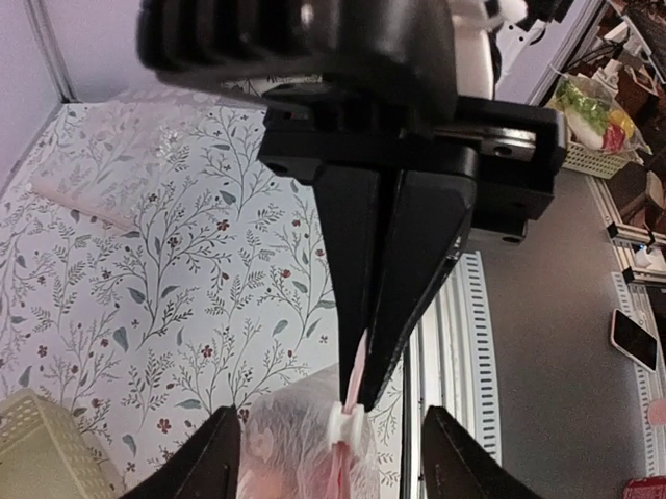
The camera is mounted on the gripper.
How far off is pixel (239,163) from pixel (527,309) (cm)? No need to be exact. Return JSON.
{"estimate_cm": 51}
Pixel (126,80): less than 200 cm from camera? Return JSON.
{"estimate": true}
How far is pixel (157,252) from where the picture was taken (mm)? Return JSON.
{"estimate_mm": 449}
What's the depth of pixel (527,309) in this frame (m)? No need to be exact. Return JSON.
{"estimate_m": 0.48}
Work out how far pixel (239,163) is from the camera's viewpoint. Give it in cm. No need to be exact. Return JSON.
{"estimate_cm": 55}
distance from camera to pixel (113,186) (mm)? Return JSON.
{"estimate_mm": 492}
